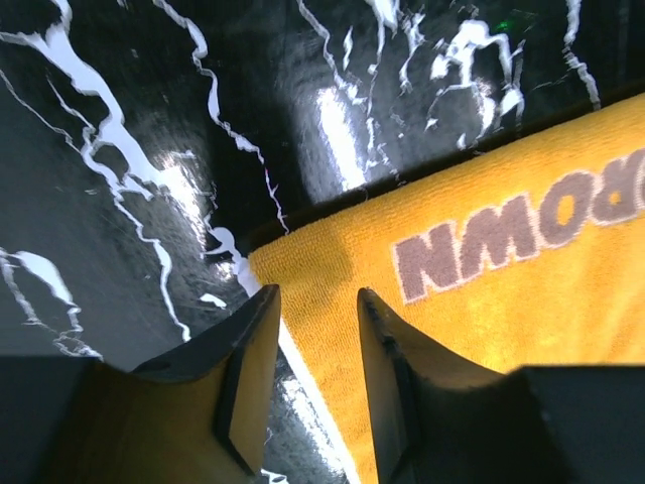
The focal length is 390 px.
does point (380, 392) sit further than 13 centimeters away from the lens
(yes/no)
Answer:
No
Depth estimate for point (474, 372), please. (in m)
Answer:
The depth is 0.071 meters.
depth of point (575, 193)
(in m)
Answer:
0.166 meters from the camera.
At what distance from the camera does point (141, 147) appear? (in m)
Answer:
Approximately 0.138 meters.
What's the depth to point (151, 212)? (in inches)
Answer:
Approximately 5.8 inches.
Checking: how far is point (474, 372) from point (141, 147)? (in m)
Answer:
Estimated: 0.127 meters.
